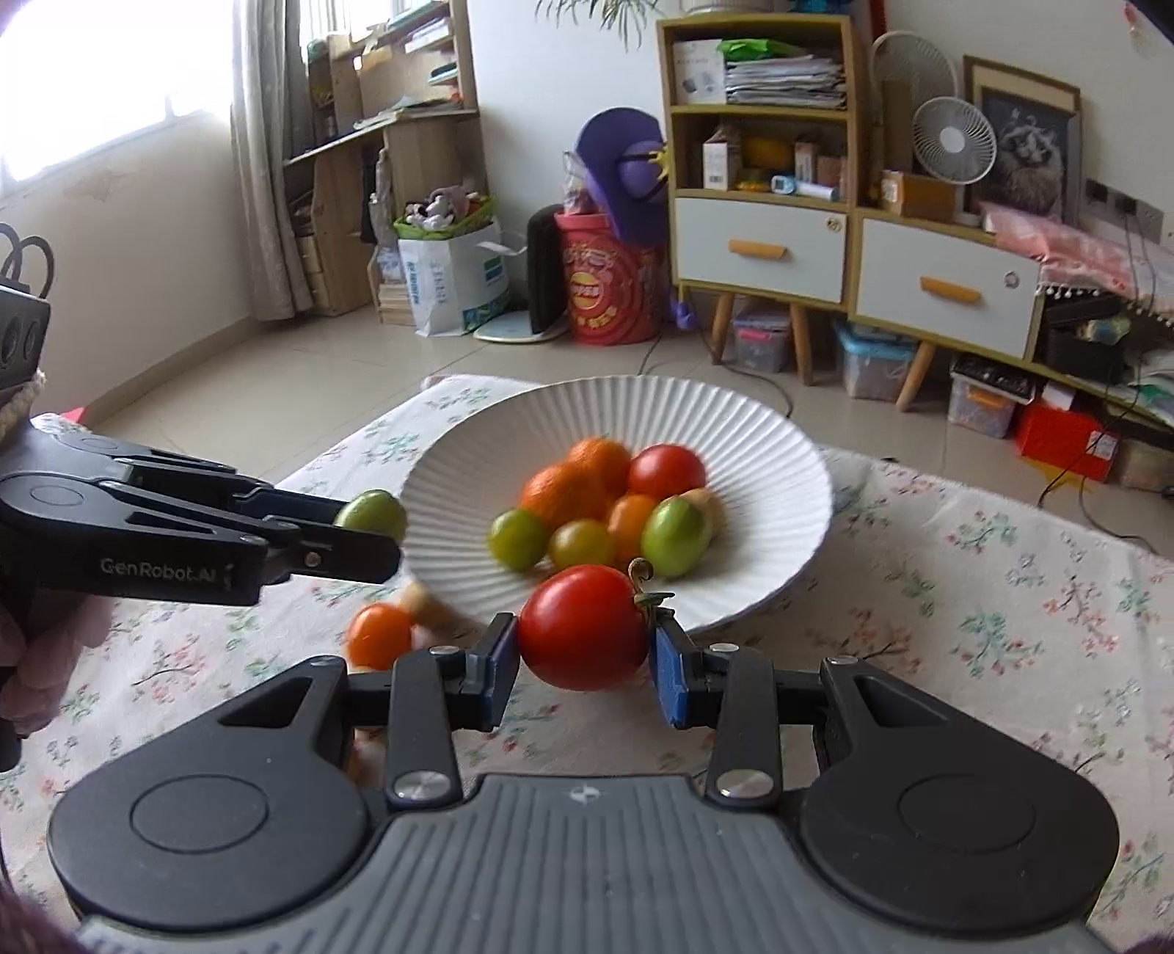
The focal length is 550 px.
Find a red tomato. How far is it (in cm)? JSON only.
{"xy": [584, 628], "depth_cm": 12.9}
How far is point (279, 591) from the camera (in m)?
0.27
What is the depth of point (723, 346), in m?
1.18
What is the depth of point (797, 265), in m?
0.94
